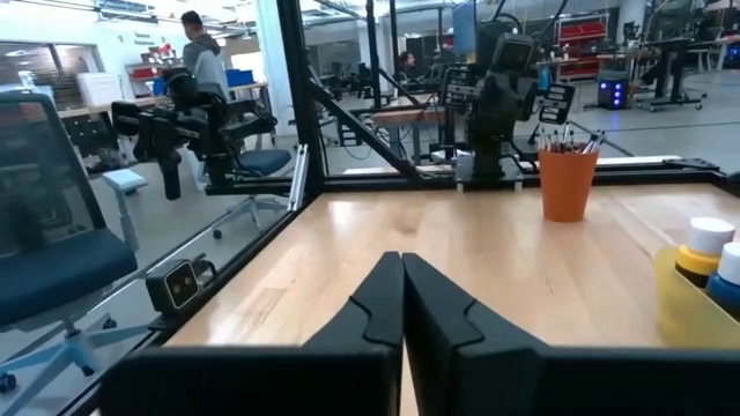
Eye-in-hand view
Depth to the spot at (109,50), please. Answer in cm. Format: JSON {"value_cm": 474.4}
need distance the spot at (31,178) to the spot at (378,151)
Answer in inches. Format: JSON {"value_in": 60.3}
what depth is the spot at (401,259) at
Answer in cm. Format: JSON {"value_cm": 10.0}
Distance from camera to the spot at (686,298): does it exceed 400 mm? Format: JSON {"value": false}
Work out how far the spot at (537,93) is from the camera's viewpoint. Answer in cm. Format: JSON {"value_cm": 54.4}
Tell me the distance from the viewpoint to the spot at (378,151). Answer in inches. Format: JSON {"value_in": 29.9}
